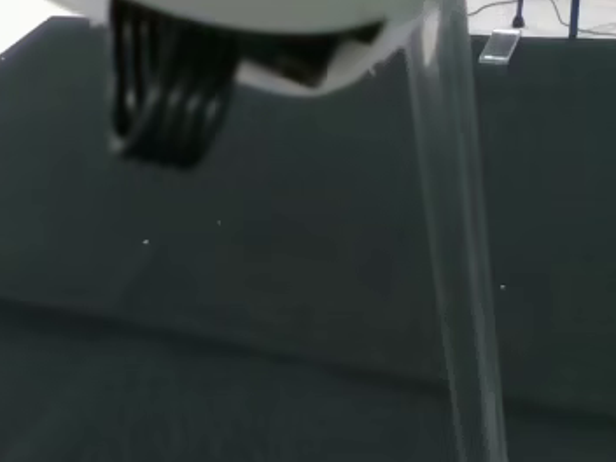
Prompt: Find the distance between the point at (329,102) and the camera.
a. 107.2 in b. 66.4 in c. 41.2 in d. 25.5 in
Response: d.

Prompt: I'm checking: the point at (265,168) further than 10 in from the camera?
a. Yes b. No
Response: a.

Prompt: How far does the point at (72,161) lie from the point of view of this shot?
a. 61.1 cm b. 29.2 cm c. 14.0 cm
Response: a.

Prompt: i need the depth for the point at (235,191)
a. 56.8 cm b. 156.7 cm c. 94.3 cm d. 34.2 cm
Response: a.

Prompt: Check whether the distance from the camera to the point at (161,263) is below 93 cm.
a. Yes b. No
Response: a.

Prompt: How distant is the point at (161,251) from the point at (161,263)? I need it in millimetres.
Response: 11 mm

